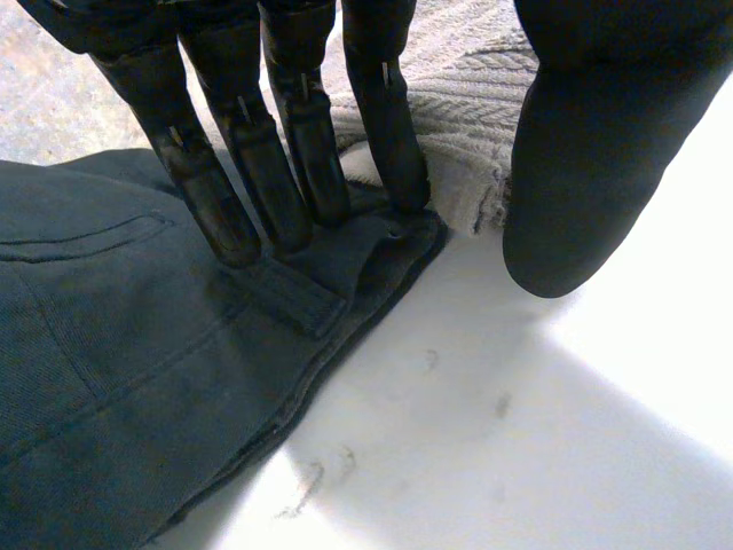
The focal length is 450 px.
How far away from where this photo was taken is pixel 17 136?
506 mm

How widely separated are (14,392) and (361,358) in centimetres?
8.7

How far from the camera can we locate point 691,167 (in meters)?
0.122

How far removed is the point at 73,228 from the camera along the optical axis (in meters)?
0.163

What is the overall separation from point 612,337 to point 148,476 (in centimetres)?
11.4

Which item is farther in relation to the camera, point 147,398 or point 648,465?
point 147,398

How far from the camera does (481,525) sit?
8.8cm

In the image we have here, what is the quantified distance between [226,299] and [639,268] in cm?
12.0

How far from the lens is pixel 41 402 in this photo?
110 millimetres

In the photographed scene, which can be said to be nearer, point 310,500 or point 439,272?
point 310,500

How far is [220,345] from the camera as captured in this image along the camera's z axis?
13.6 centimetres

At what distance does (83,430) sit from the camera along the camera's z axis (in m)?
0.110

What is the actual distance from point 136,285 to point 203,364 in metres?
0.041

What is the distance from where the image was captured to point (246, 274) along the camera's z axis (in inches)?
5.90

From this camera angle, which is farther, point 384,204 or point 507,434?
point 384,204

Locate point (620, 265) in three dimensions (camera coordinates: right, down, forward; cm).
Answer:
(6.3, -0.3, 11.2)

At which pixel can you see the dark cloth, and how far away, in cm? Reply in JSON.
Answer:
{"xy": [115, 354], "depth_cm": 12.7}

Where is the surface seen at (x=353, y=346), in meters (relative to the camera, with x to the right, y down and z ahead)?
(-0.004, 0.020, 0.134)
